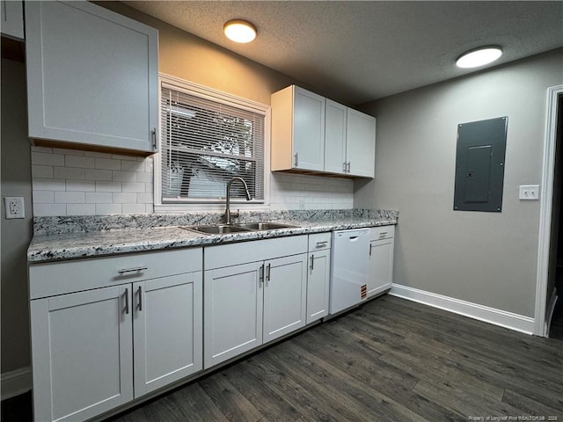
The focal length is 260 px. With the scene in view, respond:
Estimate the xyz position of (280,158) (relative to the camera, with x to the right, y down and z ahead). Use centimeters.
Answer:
(-1, -52, 264)

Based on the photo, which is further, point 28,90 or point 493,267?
point 493,267

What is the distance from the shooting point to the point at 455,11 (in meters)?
1.80

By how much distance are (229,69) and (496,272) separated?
3.18 m

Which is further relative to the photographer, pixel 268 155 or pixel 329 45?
pixel 268 155

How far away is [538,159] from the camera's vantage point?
230 centimetres

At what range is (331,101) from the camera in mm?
2846

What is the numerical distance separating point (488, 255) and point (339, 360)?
1884mm

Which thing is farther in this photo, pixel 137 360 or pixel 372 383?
pixel 372 383

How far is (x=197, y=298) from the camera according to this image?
1564 millimetres

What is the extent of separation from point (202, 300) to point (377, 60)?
256 cm

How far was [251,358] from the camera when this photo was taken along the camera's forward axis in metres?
1.93

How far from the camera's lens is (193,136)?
2.21 m

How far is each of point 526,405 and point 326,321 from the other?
1.41m

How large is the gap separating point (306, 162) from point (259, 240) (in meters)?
1.13

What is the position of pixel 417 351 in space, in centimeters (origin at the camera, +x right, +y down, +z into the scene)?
(106, 110, 206)

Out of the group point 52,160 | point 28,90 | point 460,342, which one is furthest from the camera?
point 460,342

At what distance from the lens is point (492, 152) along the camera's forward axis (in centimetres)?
254

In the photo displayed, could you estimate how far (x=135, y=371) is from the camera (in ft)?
4.51

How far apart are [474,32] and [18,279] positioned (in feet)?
11.6

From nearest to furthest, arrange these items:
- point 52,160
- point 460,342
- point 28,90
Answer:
point 28,90 → point 52,160 → point 460,342

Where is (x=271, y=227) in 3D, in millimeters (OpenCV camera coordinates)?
(-97, 156, 2525)

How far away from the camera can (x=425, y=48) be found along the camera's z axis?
226 cm
